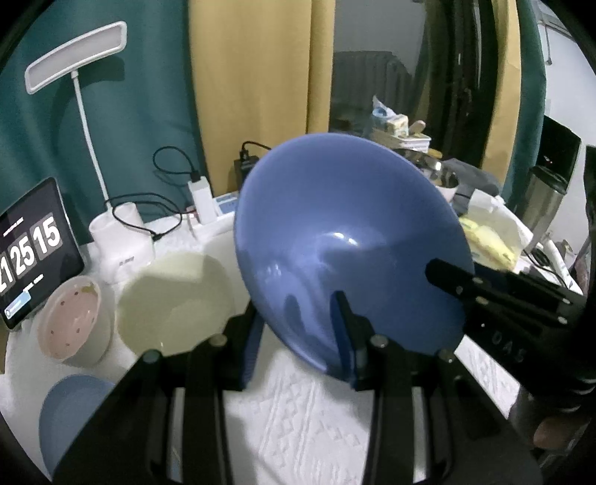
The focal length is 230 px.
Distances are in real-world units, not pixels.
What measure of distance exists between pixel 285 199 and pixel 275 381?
0.156m

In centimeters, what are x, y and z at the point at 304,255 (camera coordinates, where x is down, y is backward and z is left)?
(1.1, -17.6, -0.6)

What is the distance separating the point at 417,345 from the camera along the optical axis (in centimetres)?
11.8

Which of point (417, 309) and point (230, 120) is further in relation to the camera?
point (230, 120)

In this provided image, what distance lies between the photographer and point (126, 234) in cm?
27.5

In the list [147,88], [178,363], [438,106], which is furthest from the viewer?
[438,106]

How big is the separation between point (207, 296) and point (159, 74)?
0.329 m

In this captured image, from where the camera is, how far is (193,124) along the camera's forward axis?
1.064 ft

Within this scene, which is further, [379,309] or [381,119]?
[381,119]

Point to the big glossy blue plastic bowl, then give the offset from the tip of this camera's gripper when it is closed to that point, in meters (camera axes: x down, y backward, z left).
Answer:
(346, 246), offset (-0.030, -0.061, -0.043)

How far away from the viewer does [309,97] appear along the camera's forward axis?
332 mm

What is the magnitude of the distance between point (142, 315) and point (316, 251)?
0.184 metres

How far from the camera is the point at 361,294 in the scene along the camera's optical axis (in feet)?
0.560

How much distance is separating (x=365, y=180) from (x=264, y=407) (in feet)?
0.692

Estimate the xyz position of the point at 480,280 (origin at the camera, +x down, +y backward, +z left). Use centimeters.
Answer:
(2.3, -9.9, -10.6)

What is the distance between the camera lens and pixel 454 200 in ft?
1.089

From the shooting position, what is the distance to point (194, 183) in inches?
11.87

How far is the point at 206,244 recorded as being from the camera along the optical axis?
0.319 metres
